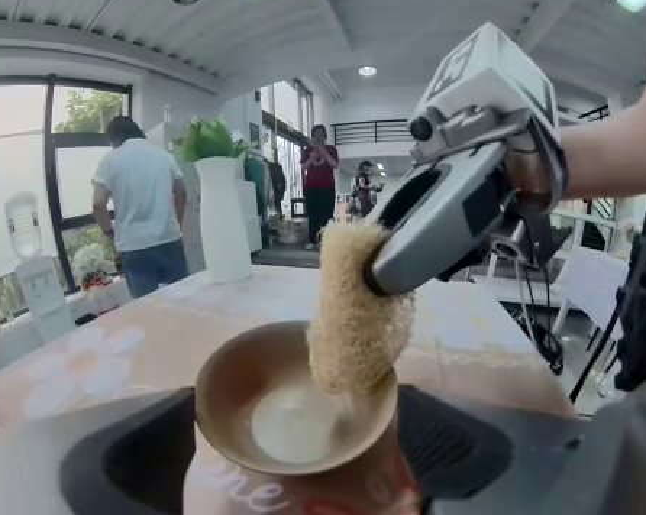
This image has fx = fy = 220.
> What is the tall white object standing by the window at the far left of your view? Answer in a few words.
A water dispenser
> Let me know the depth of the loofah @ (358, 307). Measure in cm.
11.6
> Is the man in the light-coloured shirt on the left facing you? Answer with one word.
No
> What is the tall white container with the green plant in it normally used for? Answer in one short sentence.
It is a vase, used for holding and displaying plants or flowers.
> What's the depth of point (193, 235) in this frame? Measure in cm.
209.3
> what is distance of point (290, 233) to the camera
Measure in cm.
343.8
